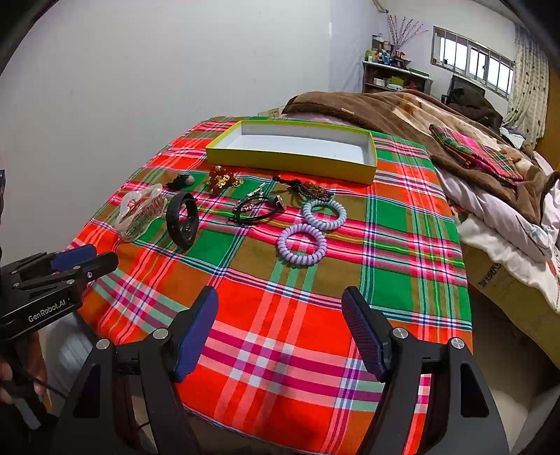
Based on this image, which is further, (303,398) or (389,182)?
(389,182)

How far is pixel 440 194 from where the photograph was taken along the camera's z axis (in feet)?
0.904

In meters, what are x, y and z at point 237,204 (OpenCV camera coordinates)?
(-0.052, -0.039, 0.269)

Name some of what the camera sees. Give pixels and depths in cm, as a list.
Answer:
- plaid-covered table (280, 350): 15.3 cm

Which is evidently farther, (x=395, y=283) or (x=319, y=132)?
(x=319, y=132)

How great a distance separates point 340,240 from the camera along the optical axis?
0.230 metres

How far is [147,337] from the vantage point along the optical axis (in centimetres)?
6.8

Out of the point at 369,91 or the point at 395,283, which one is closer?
the point at 395,283

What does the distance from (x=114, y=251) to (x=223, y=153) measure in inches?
8.87

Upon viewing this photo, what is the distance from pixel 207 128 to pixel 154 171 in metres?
0.213

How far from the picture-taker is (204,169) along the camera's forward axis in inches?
13.70

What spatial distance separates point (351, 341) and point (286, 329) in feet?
0.183

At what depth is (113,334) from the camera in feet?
0.500

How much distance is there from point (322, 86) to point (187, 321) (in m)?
1.897

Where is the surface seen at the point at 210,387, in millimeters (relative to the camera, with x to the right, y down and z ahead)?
(-52, 118, 131)

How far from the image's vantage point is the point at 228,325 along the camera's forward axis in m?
0.169

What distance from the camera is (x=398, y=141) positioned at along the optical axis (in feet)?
1.346

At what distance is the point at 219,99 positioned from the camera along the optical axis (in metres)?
0.965
